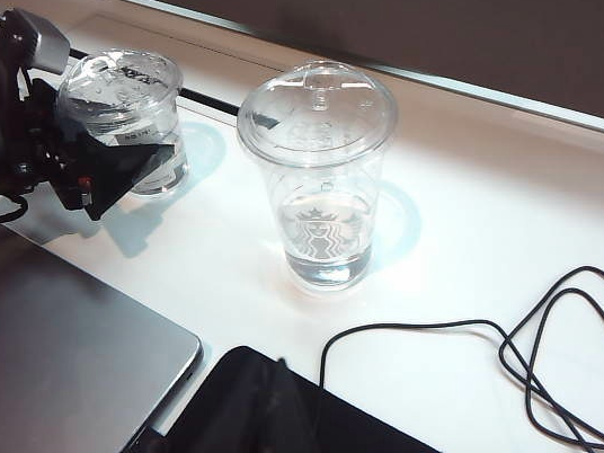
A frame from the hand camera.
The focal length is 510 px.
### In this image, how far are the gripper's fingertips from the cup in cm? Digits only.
35.6

